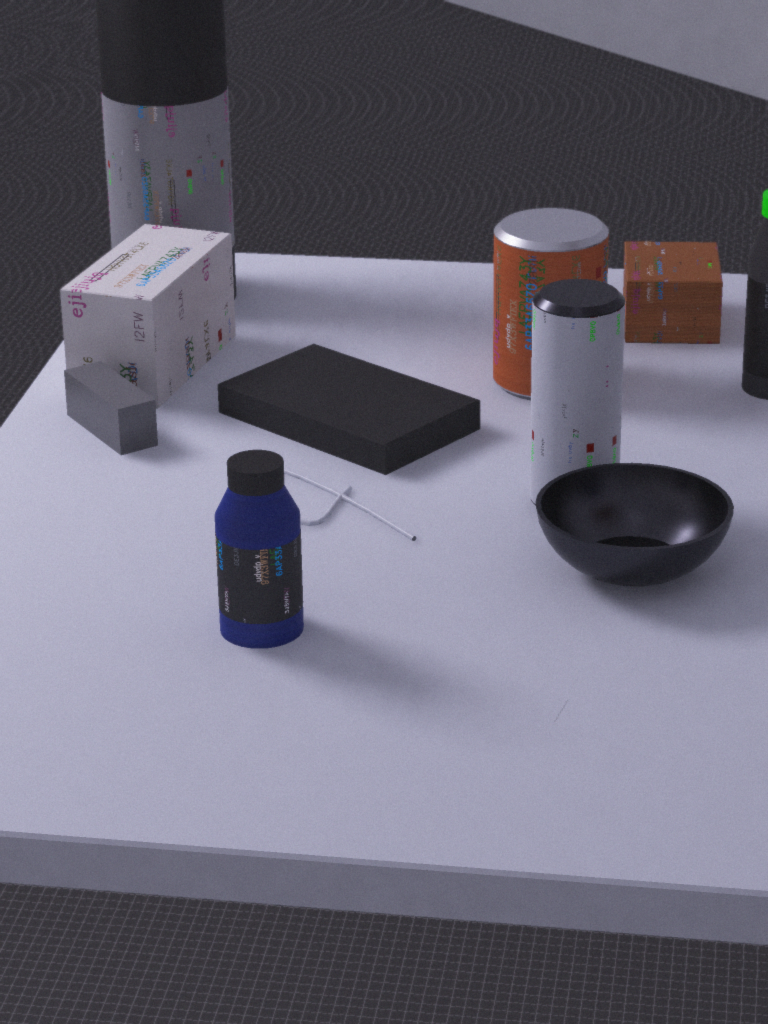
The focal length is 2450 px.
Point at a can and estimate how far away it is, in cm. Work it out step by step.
Pixel: (575, 378)
Edge pixels: (576, 469), (579, 279)
Span in the image = √((579 − 576)² + (469 − 279)²) = 190 px
Actual span ≈ 11.0 cm
Depth = focal length × actual span / span in the image = 2450 × 11.0 / 190 = 141.8 cm
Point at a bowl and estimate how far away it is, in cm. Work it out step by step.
Pixel: (634, 521)
Edge pixels: (540, 525), (730, 525)
Span in the image = 730 − 540 = 190 px
Actual span ≈ 10.4 cm
Depth = focal length × actual span / span in the image = 2450 × 10.4 / 190 = 134.1 cm
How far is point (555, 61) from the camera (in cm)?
549.0
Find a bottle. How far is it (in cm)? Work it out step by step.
Pixel: (258, 554)
Edge pixels: (254, 450), (262, 648)
Span in the image = √((262 − 254)² + (648 − 450)²) = 198 px
Actual span ≈ 10.7 cm
Depth = focal length × actual span / span in the image = 2450 × 10.7 / 198 = 132.4 cm
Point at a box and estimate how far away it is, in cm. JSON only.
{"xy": [672, 292], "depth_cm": 166.8}
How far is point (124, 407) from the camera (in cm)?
152.2
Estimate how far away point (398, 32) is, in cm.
572.7
